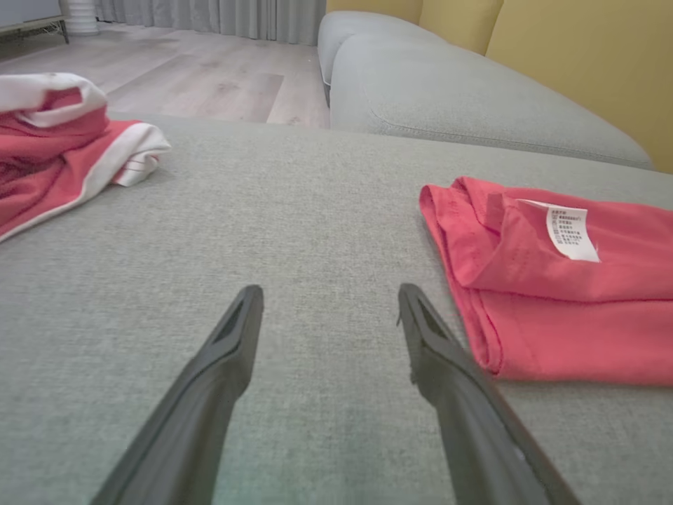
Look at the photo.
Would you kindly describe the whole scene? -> Two dark gripper fingers reach over a grey fabric surface, with a bunched pinkish-red and white cloth on the left and a folded pinkish-red cloth with a white label on the right. Behind them are a grey cushioned seat with yellow backing, a pale wood-look floor and grey curtains.
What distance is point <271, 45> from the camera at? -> about 295.0 centimeters
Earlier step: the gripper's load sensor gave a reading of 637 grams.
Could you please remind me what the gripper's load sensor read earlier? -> The load sensor read 637 grams.
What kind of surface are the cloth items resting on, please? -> A grey fabric-covered surface
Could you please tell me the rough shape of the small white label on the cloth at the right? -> Roughly rectangular
